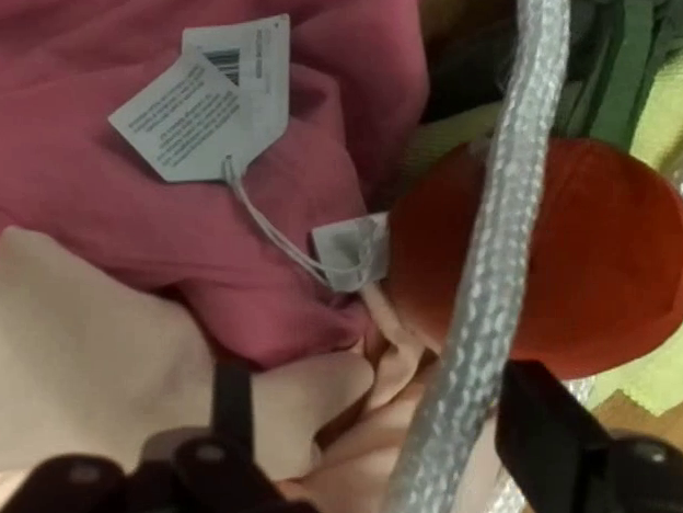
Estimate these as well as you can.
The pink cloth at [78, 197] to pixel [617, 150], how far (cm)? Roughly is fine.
About 14 cm.
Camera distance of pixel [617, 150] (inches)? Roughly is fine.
About 9 in.
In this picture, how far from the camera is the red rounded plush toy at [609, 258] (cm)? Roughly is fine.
About 21 cm.
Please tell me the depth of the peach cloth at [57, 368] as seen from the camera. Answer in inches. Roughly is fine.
About 7 in.
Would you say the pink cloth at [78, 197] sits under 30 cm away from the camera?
Yes.
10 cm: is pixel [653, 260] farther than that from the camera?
Yes.
